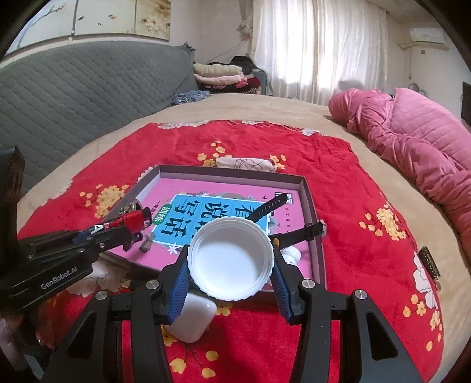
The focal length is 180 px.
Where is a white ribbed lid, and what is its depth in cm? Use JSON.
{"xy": [231, 259], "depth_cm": 10.6}
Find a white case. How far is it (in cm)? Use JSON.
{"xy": [192, 320], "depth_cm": 15.2}
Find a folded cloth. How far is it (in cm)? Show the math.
Position in the image: (245, 163)
Edges: (215, 160), (276, 166)
Size in pixels = sqrt((276 - 215)**2 + (166 - 160)**2) = 61 px
Physical size ~ 13.7 cm
Depth = focal length * physical size / size in pixels = 180 * 13.7 / 61 = 40.4 cm
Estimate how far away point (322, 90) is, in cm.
206.0
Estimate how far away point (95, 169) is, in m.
0.400
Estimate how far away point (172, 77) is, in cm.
117.1
